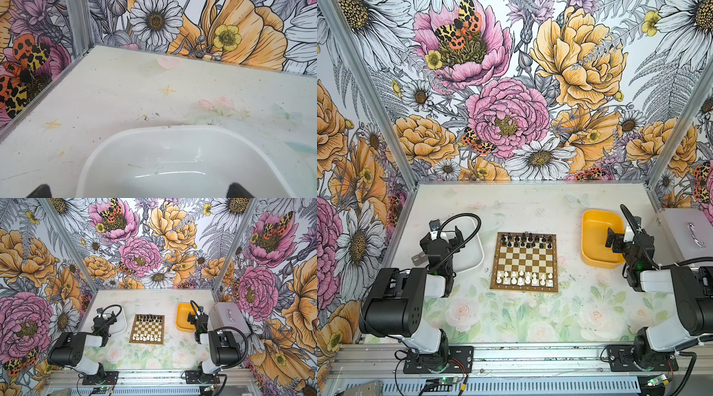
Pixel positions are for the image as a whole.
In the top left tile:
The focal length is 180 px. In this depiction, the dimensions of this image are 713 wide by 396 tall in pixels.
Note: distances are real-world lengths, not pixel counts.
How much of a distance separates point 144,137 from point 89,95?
0.168m

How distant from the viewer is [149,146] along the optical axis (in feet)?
0.627

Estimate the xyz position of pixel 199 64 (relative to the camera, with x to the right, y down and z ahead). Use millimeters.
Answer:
(90, -74, 414)

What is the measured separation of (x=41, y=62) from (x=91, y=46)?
16.0 cm

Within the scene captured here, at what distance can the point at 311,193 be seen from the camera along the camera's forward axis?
0.224 m

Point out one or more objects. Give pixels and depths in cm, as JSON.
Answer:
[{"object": "white tray", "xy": [167, 129], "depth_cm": 18.4}]

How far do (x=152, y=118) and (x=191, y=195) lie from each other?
117 mm

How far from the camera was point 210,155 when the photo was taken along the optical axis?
200mm

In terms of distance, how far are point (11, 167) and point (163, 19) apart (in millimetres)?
389

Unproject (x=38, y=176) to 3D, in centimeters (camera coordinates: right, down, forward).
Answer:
(-14.0, 8.4, 19.9)

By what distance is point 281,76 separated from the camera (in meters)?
0.401

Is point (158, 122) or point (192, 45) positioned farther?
point (192, 45)

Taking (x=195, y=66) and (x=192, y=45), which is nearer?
(x=195, y=66)

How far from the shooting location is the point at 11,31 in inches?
10.79

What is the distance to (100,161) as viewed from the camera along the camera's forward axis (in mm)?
162

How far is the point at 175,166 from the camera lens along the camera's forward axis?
0.211 metres

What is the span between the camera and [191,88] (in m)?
0.344

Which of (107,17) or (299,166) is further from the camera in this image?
(107,17)
